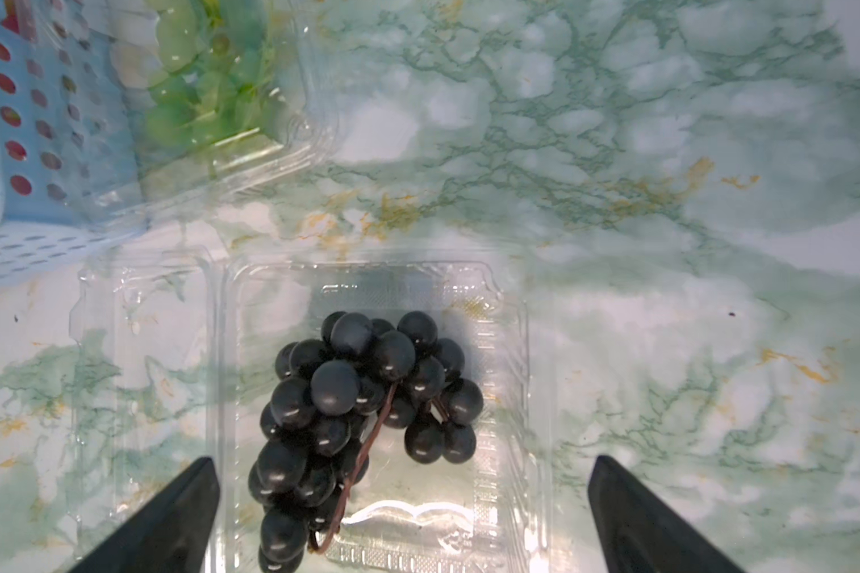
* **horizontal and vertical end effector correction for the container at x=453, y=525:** 1.1 in right; 4.1 in down
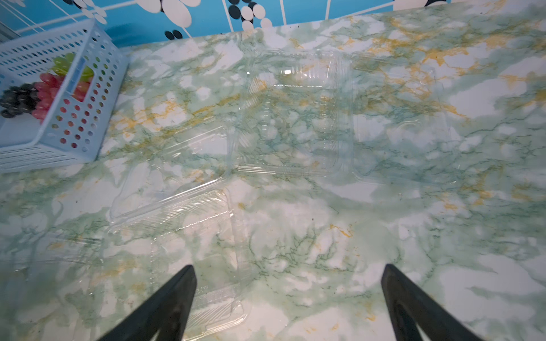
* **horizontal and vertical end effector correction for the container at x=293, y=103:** 0.5 in right; 1.4 in up
